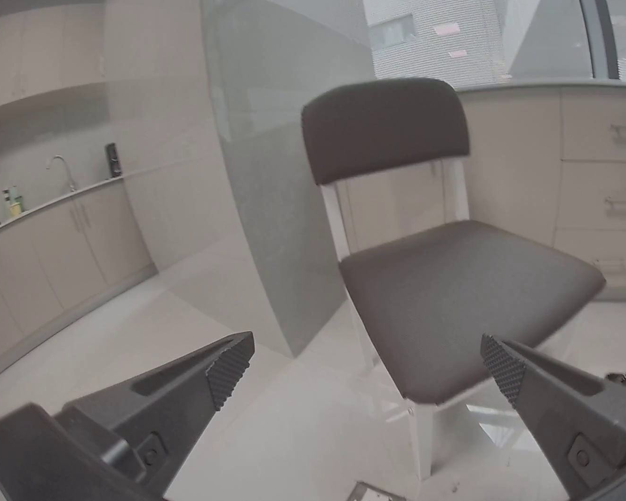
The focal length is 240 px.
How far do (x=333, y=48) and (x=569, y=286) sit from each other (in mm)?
1112

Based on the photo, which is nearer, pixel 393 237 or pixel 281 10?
pixel 281 10

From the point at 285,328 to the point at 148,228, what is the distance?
100.7 cm

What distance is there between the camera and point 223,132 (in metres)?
0.548

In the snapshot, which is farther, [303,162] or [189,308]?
[189,308]

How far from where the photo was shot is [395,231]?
0.899 m

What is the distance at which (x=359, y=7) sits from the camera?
3.000ft

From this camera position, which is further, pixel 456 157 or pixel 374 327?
pixel 456 157

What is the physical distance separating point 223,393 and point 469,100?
81.7 cm

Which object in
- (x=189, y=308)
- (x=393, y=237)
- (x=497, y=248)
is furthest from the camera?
(x=189, y=308)

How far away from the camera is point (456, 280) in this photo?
33.3cm

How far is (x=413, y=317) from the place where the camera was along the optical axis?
0.297 metres

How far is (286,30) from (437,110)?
57.9 cm

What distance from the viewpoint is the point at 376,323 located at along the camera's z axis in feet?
1.017

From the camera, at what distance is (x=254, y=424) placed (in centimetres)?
65.6

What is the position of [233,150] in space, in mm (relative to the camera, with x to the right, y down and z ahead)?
(-208, -243, 580)

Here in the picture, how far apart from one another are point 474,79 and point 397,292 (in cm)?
116.8

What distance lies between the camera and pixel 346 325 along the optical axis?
37.45 inches

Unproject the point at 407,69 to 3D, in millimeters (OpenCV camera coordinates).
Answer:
(464, -950, 998)

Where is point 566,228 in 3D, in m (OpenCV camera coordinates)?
(0.780, -0.045, 0.501)

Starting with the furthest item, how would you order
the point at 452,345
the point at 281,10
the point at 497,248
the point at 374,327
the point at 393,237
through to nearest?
the point at 393,237, the point at 281,10, the point at 497,248, the point at 374,327, the point at 452,345

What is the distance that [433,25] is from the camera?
0.799 meters

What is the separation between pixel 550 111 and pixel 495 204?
1.095 ft
